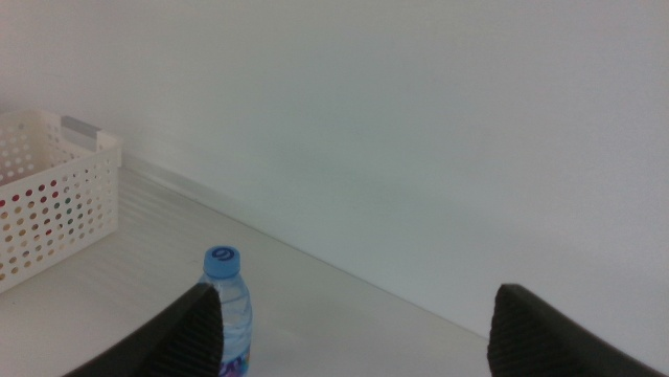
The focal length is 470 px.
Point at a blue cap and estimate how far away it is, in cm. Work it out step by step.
Pixel: (222, 257)
Edges: (204, 262), (239, 262)
Span in pixels = 239 - 204 = 35 px
Real span: about 3.1 cm
Depth = focal length * real span / span in pixels = 470 * 3.1 / 35 = 41.6 cm
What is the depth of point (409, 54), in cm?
52.5
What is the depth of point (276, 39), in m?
0.60
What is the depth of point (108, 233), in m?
0.68
